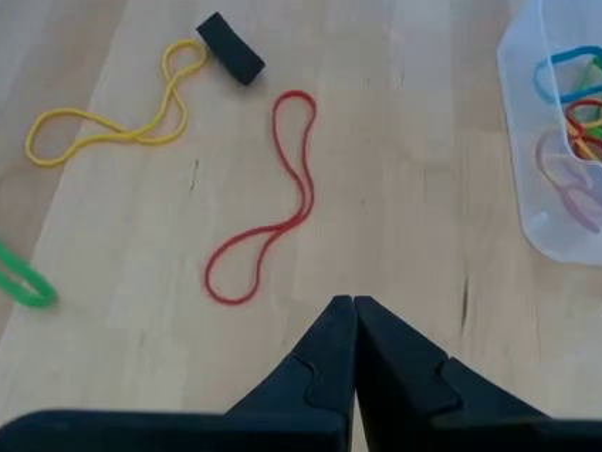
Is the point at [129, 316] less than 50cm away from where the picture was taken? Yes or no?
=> yes
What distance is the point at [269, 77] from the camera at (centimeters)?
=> Measured from the camera, the point at [269, 77] is 30.8cm away.
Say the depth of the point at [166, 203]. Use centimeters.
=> The distance from the camera to the point at [166, 203] comes out to 26.2cm.
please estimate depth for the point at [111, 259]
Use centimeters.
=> In camera coordinates, the point at [111, 259] has a depth of 24.5cm.
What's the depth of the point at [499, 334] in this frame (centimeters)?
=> The distance between the lens and the point at [499, 334] is 25.3cm.
